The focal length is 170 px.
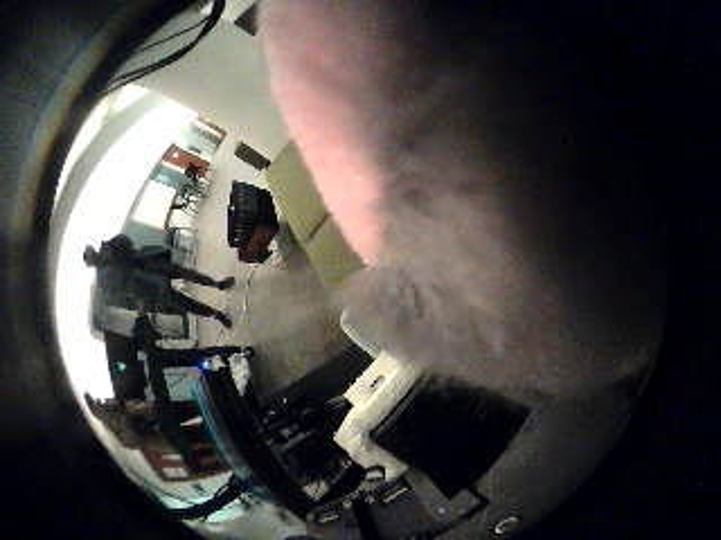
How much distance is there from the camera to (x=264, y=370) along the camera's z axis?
115.1 centimetres

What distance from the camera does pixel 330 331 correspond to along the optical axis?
91.7cm

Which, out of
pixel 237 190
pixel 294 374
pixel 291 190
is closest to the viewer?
pixel 291 190

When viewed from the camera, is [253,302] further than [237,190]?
Yes

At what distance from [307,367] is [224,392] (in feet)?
3.033

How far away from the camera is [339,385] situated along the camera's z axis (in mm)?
468

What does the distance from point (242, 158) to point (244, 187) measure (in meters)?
1.005

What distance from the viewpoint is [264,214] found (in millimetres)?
906

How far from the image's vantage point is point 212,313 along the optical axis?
4.559 feet

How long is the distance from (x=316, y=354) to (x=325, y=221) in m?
0.826

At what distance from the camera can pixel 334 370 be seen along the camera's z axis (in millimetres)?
487

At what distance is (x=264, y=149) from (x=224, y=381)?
1234mm

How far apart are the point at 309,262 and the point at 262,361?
0.956 meters

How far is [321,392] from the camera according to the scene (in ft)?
1.626

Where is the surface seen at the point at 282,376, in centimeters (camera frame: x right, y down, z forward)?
(-54.7, 82.7, 104.6)

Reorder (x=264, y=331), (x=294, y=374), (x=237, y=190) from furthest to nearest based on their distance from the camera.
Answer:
(x=264, y=331) → (x=294, y=374) → (x=237, y=190)

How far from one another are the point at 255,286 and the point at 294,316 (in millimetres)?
556

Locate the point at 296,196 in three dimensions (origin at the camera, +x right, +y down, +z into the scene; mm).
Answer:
(-217, -247, 563)

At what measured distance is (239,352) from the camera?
103.9 centimetres

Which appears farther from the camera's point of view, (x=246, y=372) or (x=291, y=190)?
(x=246, y=372)

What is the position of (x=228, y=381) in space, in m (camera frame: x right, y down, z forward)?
(-0.198, 0.180, 0.185)

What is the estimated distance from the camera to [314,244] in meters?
0.480

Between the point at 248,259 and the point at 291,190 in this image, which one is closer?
the point at 291,190
